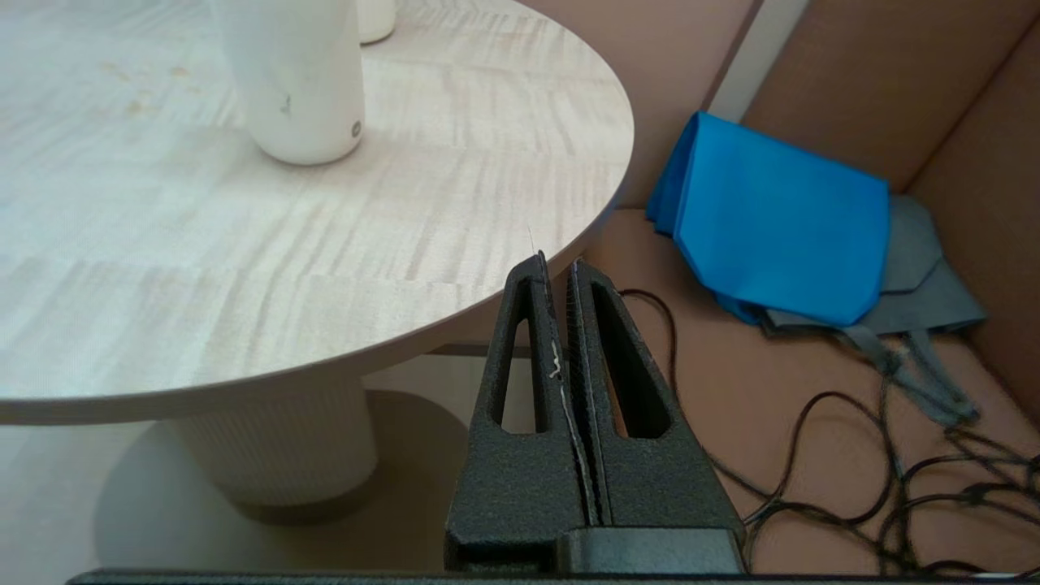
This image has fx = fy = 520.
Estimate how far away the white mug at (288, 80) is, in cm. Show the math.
Real size ≈ 6.7 cm
Edge pixels: (237, 84), (361, 75)
Size in pixels = √((361 - 237)² + (84 - 75)²) = 124 px
Depth = focal length · real size / size in pixels = 520 · 6.7 / 124 = 28.1 cm
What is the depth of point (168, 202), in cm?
28.4
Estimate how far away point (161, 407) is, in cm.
21.0
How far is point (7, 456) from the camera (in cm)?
83.3
